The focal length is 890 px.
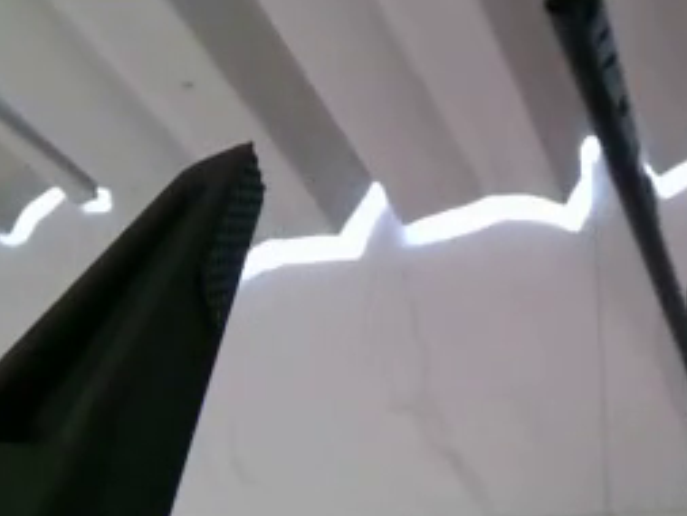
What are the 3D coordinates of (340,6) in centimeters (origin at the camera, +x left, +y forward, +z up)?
(0.2, 107.2, 30.0)

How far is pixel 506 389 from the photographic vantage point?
1205 millimetres

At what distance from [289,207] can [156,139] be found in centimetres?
20.7

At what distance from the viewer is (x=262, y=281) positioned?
4.776 feet

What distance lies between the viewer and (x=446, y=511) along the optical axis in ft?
3.793

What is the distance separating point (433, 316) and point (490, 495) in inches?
11.11

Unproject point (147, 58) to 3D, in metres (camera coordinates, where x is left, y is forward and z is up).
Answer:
(0.235, 1.151, 0.247)

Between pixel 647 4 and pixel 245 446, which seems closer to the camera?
pixel 647 4

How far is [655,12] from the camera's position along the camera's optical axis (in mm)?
1036

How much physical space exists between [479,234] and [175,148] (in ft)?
1.469

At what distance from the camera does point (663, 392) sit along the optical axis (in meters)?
1.106

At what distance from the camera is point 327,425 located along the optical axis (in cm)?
129.6

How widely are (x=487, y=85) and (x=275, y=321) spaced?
1.699ft

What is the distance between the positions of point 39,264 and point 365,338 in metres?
0.676

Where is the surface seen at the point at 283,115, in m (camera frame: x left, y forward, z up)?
(0.077, 1.228, 0.192)

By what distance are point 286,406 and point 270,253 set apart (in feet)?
0.842

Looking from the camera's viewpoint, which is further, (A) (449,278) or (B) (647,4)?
(A) (449,278)

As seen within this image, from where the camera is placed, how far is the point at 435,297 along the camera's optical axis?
1.322 meters

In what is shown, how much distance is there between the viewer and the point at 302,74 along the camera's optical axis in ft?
3.855

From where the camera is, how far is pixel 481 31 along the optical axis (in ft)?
3.472
